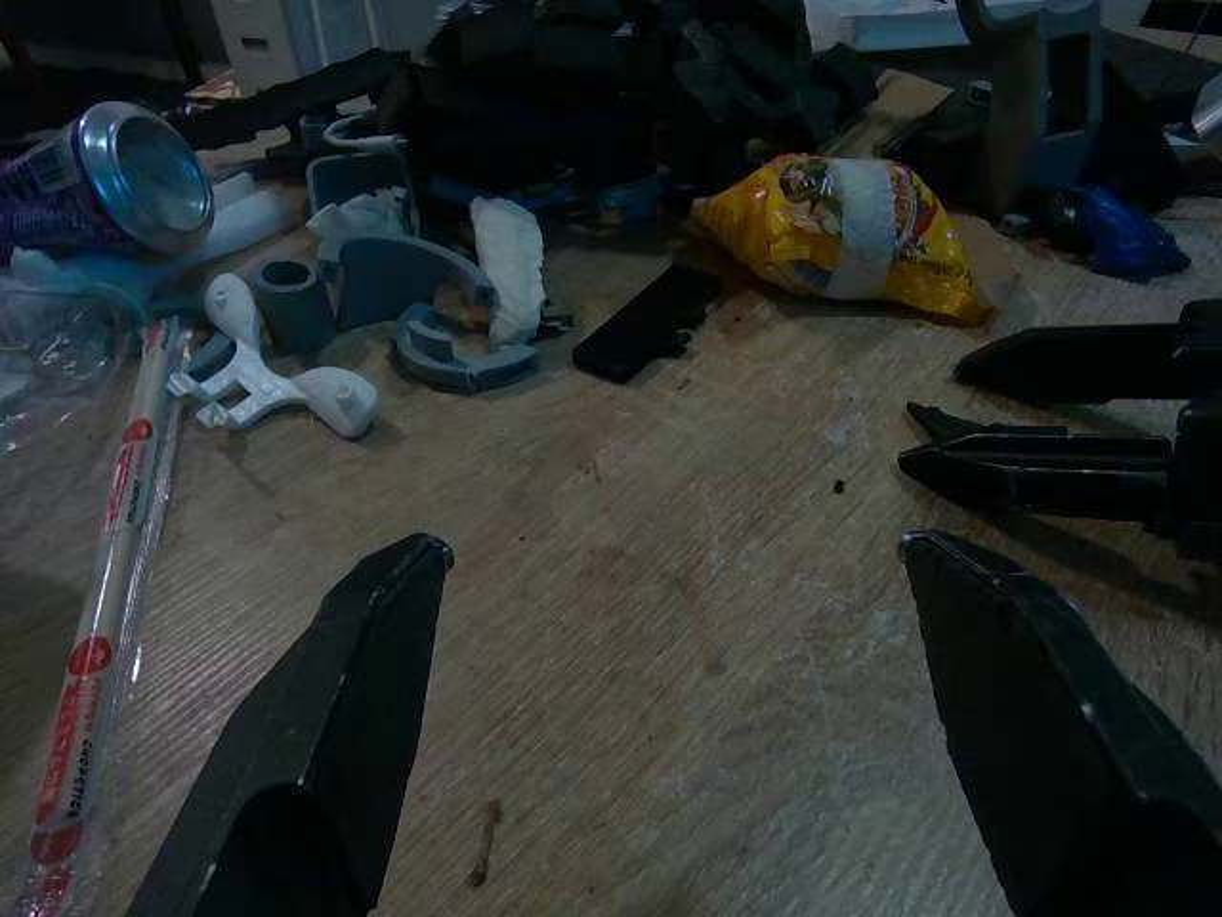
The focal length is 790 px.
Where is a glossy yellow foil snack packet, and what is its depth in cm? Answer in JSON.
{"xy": [841, 228], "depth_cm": 31.4}
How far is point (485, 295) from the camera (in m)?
0.306
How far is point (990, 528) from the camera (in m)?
0.240
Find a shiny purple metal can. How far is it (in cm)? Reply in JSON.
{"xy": [115, 180], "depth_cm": 29.6}
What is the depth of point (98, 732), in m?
0.180
